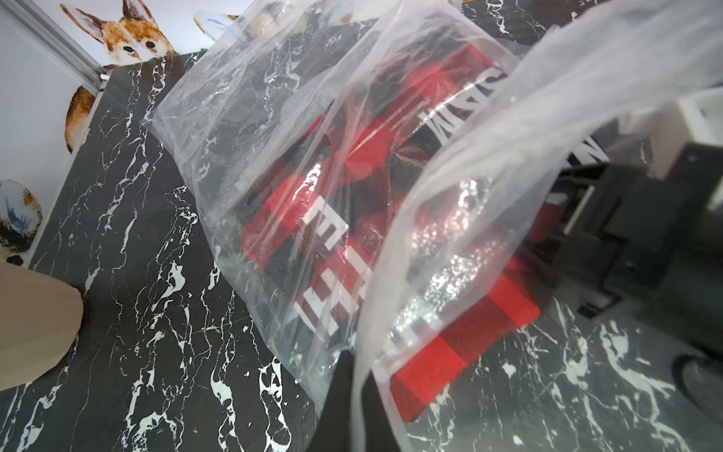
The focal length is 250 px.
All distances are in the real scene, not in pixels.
Say how far pixel (98, 179) is from pixel (234, 347). No need to be exact.
36 centimeters
pixel (77, 170) further than 20 centimeters from cam
Reply YES or NO.
YES
What's the depth of pixel (571, 421) in this frame? No need to be exact.
22 centimeters
camera distance: pixel (234, 347) less than pixel (484, 26)? Reply YES or NO.
YES
Range to pixel (98, 179)? No need to be exact.
40 centimeters
If I'm looking through this camera, how far away is pixel (499, 408)? No need to be exact.
23 centimeters
How far from pixel (571, 421) is pixel (77, 170)? No need to be exact.
71 centimeters
the depth at pixel (126, 69)? No need to be exact.
50 centimeters
